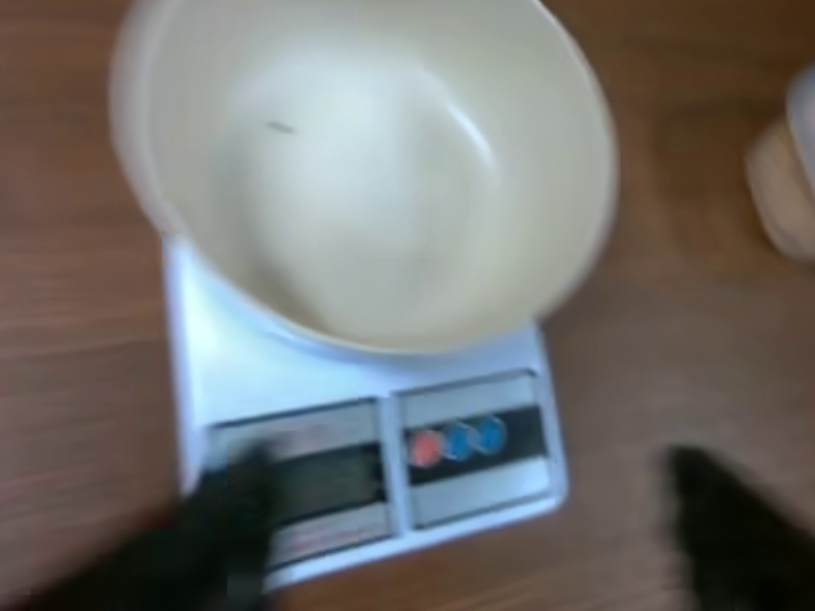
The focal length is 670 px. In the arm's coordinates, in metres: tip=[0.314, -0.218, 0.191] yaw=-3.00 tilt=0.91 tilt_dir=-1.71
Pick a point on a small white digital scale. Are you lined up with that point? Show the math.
Small white digital scale: pixel (418, 437)
Spot straight below the gripper: (323, 508)
Error right in the image ≈ 0.036 m
Error up in the image ≈ 0.028 m
Image right, in the arm's axes = (cos(yaw), sin(yaw)) = (cos(-3.00), sin(-3.00)) = (-0.990, -0.141)
Image up, in the arm's axes = (-sin(yaw), cos(yaw)) = (0.141, -0.990)
Move = error right * image right + error up * image up = 0.036 * (-0.990, -0.141) + 0.028 * (0.141, -0.990) = (-0.032, -0.033) m
Goal = tip + move = (0.314, -0.218) + (-0.032, -0.033) = (0.282, -0.251) m
Length of the move = sqrt((-0.032)^2 + (-0.033)^2) = 0.046 m
Lined up (within 0.02 m)? 0.046 >= 0.02, so no
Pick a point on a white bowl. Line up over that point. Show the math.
White bowl: pixel (363, 128)
Spot straight below the gripper: (323, 508)
Error right in the image ≈ -0.003 m
Error up in the image ≈ 0.154 m
Image right, in the arm's axes = (cos(yaw), sin(yaw)) = (cos(-3.00), sin(-3.00)) = (-0.990, -0.141)
Image up, in the arm's axes = (-sin(yaw), cos(yaw)) = (0.141, -0.990)
Move = error right * image right + error up * image up = -0.003 * (-0.990, -0.141) + 0.154 * (0.141, -0.990) = (0.025, -0.152) m
Goal = tip + move = (0.314, -0.218) + (0.025, -0.152) = (0.339, -0.370) m
Length of the move = sqrt(0.025^2 + (-0.152)^2) = 0.154 m
Lined up to begin with (within 0.02 m)? 0.154 >= 0.02, so no
